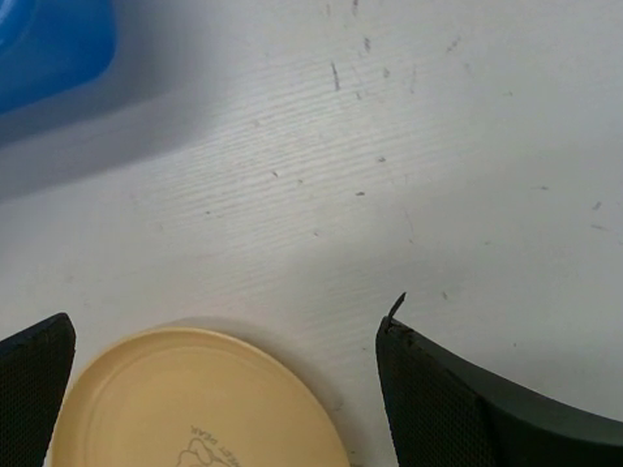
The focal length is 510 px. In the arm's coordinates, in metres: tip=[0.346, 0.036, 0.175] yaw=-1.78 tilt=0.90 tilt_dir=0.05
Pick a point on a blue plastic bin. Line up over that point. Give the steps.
Blue plastic bin: at (41, 38)
Where the gripper would land: (318, 292)
Error right in the picture ≈ -0.124 m
Error up in the picture ≈ 0.129 m
Picture right, in the arm's axes = (cos(yaw), sin(yaw)) = (cos(-1.78), sin(-1.78)) = (-0.208, -0.978)
Picture up, in the arm's axes = (-sin(yaw), cos(yaw)) = (0.978, -0.208)
Move = error right · picture right + error up · picture up = -0.124 · (-0.208, -0.978) + 0.129 · (0.978, -0.208) = (0.152, 0.094) m
Target = tip + move = (0.346, 0.036) + (0.152, 0.094) = (0.498, 0.130) m
Distance to move = √(0.152² + 0.094²) = 0.179 m
Lined up before the move (within 0.02 m)? 0.179 ≥ 0.02, so no
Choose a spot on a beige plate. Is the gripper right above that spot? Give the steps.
Beige plate: at (200, 462)
Where the gripper would land: (318, 292)
Error right in the picture ≈ -0.075 m
Error up in the picture ≈ -0.113 m
Picture right, in the arm's axes = (cos(yaw), sin(yaw)) = (cos(-1.78), sin(-1.78)) = (-0.208, -0.978)
Picture up, in the arm's axes = (-sin(yaw), cos(yaw)) = (0.978, -0.208)
Move = error right · picture right + error up · picture up = -0.075 · (-0.208, -0.978) + (-0.113) · (0.978, -0.208) = (-0.095, 0.097) m
Target = tip + move = (0.346, 0.036) + (-0.095, 0.097) = (0.251, 0.133) m
Distance to move = √((-0.095)² + 0.097²) = 0.136 m
Lined up (within 0.02 m)? 0.136 ≥ 0.02, so no
